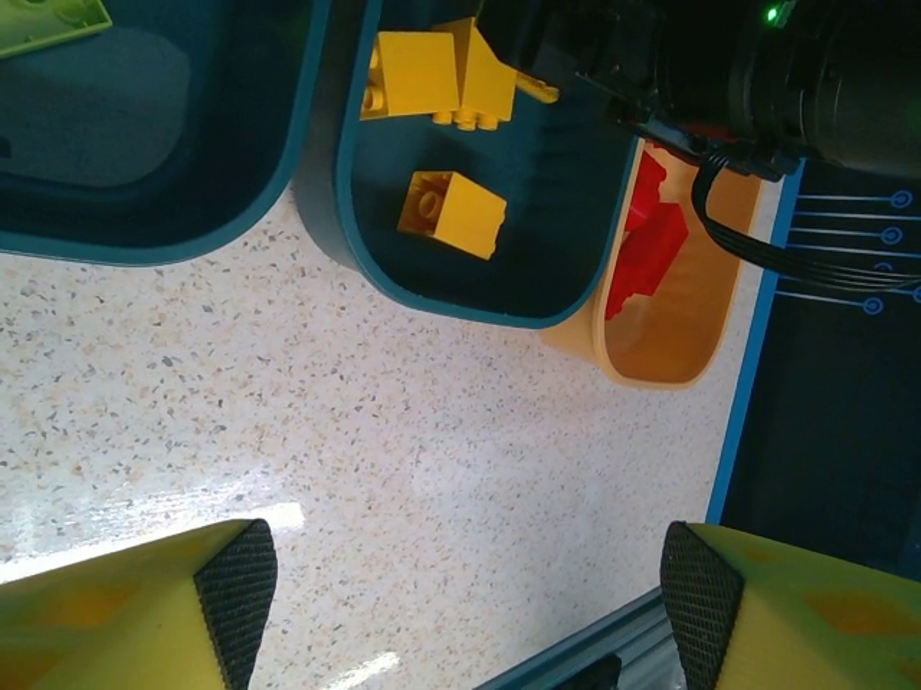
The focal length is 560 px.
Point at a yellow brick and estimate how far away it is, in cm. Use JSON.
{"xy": [449, 209], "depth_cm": 26.1}
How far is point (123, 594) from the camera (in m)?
0.068
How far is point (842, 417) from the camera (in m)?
0.600
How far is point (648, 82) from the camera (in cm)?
18.7
